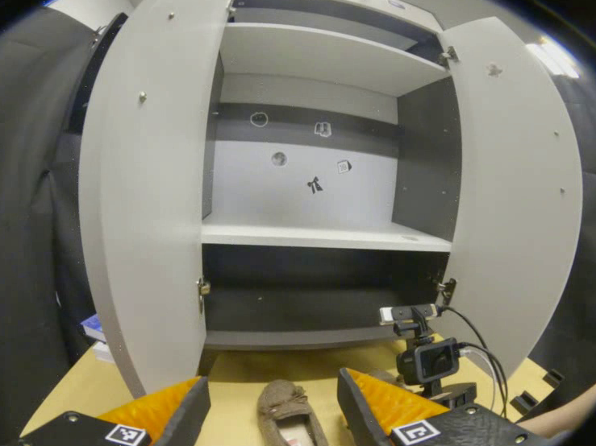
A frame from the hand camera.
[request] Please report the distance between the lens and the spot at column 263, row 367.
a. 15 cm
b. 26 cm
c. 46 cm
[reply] c
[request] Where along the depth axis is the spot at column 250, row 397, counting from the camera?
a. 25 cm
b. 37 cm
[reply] b
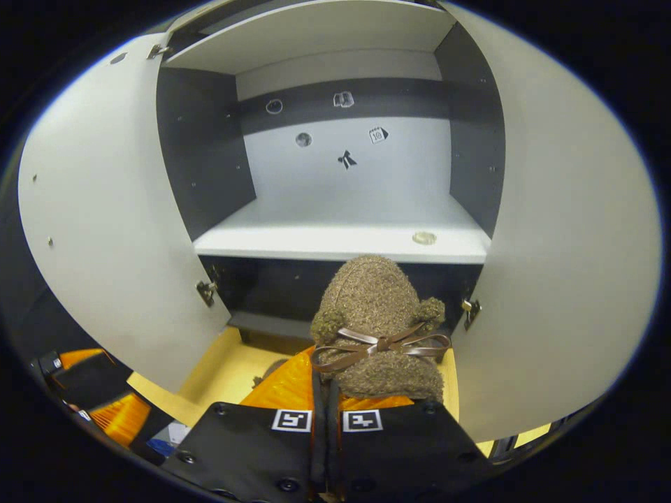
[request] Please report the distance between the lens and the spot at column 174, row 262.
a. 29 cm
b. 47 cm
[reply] a
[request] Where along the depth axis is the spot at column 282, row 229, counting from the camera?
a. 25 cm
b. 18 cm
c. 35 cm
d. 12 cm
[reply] c
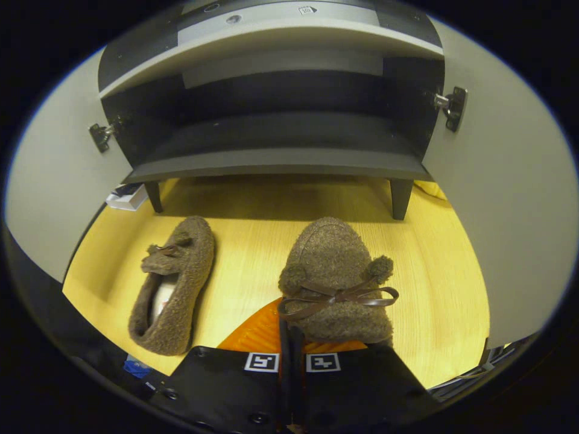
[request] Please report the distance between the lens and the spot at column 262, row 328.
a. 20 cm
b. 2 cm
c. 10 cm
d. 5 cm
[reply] c
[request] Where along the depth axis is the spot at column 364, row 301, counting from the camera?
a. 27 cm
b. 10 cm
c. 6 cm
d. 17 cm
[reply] b
